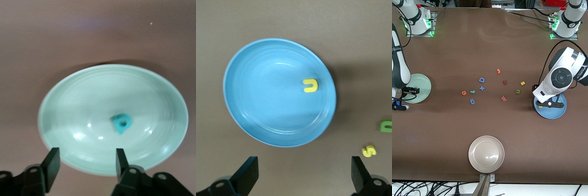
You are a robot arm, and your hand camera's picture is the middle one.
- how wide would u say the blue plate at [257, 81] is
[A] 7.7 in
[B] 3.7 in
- A
